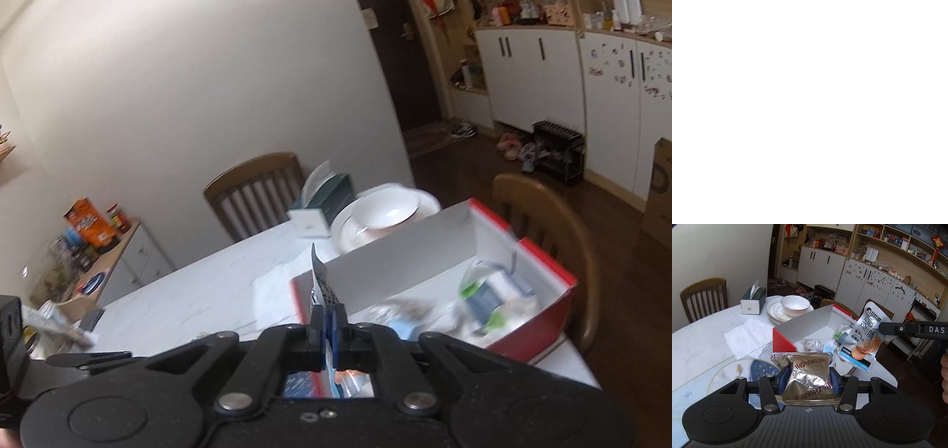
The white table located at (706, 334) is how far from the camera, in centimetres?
39.1 centimeters
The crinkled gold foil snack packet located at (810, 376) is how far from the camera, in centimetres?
12.8 centimeters
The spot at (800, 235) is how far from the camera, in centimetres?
215.9 centimeters
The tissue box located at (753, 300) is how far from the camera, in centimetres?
48.2 centimeters
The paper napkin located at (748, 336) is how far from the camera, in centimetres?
42.6 centimeters
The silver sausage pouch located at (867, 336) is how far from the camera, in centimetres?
19.9 centimeters
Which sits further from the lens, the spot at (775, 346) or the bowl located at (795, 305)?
The bowl located at (795, 305)
